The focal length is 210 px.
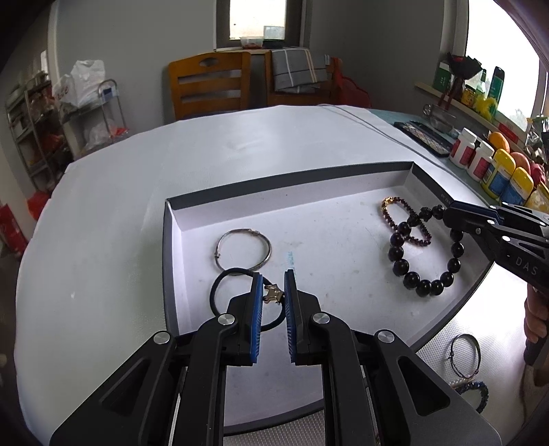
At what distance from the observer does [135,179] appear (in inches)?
9.78

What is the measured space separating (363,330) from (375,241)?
0.089 metres

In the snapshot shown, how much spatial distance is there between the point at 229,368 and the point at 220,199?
13.4 centimetres

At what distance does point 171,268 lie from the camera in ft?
0.427

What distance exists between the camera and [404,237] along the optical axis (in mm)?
181

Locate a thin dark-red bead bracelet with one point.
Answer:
(405, 220)

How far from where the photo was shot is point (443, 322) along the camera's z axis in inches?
4.42

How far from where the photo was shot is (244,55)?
0.761 meters

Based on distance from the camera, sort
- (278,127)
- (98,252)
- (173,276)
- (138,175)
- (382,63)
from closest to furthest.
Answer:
(173,276), (98,252), (138,175), (278,127), (382,63)

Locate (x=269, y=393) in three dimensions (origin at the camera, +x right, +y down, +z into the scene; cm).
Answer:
(-0.3, 10.5, 10.2)

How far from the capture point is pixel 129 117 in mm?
813

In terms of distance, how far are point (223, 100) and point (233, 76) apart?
13.8cm

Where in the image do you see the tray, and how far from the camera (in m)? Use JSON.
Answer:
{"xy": [292, 178], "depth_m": 0.189}

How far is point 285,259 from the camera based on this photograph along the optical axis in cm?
17.0

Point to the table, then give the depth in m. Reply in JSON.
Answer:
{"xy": [172, 154], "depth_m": 0.289}

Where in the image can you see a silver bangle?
(244, 249)

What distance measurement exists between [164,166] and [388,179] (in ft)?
1.004

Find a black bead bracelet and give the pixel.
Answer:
(425,268)

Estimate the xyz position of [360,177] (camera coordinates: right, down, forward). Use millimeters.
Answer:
(96, -55, 217)

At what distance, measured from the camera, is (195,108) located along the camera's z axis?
0.901m

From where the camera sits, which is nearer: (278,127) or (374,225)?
(374,225)

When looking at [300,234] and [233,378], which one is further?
[300,234]

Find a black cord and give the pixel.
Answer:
(220,292)
